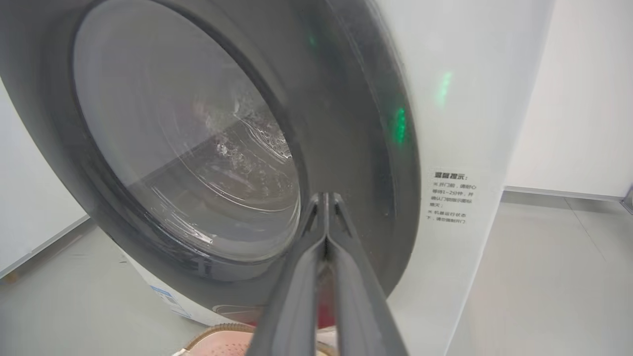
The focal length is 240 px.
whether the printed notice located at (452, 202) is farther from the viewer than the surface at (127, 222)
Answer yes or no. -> no
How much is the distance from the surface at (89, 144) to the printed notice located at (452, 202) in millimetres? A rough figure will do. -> 398
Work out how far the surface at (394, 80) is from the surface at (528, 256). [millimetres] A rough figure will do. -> 751
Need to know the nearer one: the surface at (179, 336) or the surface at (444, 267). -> surface at (444, 267)
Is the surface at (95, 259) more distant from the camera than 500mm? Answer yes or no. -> yes
